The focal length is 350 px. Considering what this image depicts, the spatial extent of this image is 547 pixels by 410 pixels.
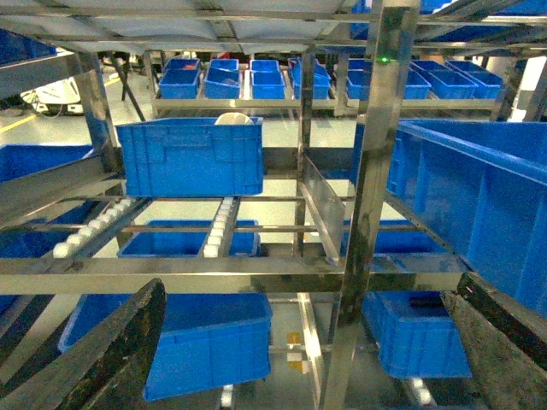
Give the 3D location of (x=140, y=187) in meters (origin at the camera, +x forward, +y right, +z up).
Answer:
(0.775, -0.318, 0.059)

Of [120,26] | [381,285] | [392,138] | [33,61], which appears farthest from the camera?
[33,61]

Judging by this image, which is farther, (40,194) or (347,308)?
(40,194)

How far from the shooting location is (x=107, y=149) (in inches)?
42.53

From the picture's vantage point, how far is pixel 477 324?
9.0cm

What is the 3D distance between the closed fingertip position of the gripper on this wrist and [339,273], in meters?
0.40

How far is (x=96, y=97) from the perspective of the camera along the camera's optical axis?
1.02 metres

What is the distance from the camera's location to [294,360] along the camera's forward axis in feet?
3.11

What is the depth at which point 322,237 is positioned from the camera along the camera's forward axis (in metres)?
0.71

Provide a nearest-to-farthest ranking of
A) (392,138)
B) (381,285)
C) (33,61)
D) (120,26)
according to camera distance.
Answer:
(392,138), (381,285), (120,26), (33,61)

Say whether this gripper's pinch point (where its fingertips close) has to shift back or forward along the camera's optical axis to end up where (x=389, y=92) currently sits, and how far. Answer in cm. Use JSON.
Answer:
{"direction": "forward", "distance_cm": 25.8}

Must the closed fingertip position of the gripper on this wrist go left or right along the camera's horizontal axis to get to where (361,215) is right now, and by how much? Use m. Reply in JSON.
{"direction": "right", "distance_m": 0.091}

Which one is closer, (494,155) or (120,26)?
(494,155)

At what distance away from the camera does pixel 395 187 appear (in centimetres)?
80.0

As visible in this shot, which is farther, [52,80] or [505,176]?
[52,80]

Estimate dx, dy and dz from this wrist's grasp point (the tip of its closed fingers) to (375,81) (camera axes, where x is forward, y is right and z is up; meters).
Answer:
(0.253, 0.087, 0.159)

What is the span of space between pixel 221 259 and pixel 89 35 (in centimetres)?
60.1

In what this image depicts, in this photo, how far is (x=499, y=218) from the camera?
429 mm

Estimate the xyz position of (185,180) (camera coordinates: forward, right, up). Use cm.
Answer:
(78.1, -21.7, 7.5)

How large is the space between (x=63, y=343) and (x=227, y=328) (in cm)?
33.6

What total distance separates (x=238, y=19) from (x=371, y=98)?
13.56 inches

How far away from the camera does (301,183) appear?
1111 mm

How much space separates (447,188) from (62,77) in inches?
38.49

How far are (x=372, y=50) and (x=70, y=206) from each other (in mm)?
883

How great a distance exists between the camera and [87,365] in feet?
0.22

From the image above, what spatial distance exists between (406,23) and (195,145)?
1.708ft

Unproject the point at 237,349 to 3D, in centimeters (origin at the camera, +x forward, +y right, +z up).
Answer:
(74.8, -9.7, -29.6)
